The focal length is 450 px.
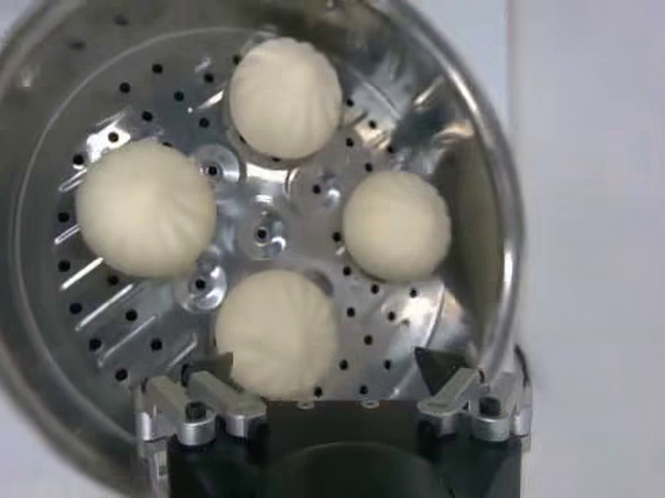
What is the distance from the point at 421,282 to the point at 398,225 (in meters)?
0.05

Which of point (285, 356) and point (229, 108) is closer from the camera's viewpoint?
point (285, 356)

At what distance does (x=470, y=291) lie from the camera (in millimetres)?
303

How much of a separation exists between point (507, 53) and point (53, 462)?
67.9 centimetres

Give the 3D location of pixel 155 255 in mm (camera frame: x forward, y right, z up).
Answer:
(229, -93, -3)

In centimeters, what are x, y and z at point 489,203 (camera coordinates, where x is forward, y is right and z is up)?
(30.3, 10.4, 3.0)

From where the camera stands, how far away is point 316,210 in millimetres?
305

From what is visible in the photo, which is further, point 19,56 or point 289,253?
point 289,253

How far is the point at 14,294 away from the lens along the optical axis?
217mm

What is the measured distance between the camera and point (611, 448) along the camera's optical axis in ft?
1.47

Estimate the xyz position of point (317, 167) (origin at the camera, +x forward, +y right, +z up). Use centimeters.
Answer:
(30.8, -1.1, 5.6)

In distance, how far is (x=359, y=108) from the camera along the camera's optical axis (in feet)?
1.05

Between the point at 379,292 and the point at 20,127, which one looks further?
the point at 379,292

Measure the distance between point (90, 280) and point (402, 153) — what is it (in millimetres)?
223

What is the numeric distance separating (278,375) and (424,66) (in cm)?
21.4

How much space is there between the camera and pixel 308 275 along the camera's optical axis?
0.30 metres

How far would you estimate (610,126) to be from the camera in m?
0.48

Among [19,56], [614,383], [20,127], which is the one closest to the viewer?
[19,56]

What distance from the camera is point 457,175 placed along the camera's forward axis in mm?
315

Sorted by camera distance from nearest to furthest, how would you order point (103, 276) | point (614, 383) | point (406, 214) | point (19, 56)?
point (19, 56)
point (103, 276)
point (406, 214)
point (614, 383)

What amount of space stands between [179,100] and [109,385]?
0.18 m

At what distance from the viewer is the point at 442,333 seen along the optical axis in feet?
1.01

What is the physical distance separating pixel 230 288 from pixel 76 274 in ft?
0.29
